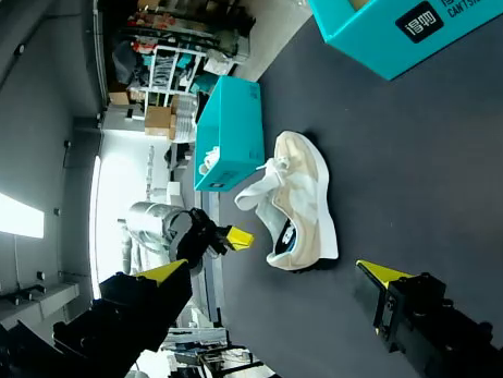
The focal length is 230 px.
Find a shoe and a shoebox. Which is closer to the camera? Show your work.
Shoe: pixel (291, 202), depth ≈ 38.9 cm
Shoebox: pixel (402, 5), depth ≈ 16.8 cm
Comparison: 16.8 < 38.9
Answer: shoebox
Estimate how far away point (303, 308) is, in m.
0.464
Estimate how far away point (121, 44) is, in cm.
225.8
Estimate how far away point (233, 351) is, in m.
1.887
